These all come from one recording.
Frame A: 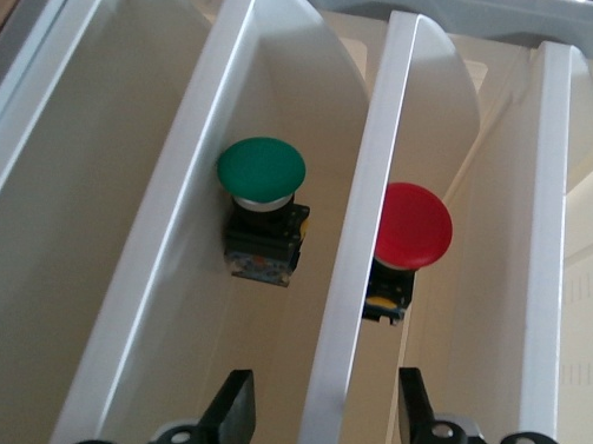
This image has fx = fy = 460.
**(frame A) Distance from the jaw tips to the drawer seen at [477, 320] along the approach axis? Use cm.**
4.1 cm

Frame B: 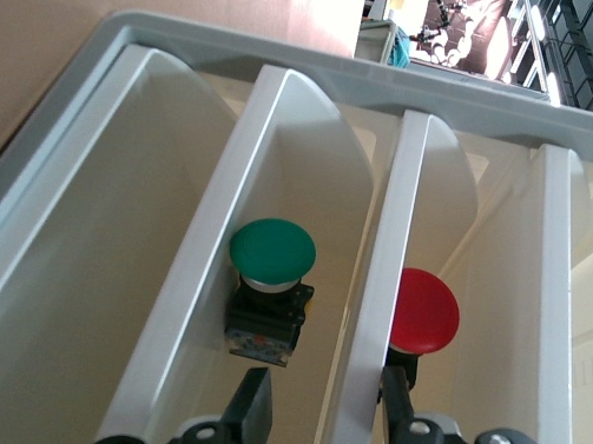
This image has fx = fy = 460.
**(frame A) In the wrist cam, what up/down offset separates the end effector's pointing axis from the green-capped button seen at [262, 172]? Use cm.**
7.9 cm up

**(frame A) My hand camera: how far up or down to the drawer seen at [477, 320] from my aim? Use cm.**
1.3 cm up

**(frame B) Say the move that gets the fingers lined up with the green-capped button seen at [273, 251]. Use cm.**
2.7 cm left, then 4.4 cm up

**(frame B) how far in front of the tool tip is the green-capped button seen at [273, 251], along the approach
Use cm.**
4.5 cm

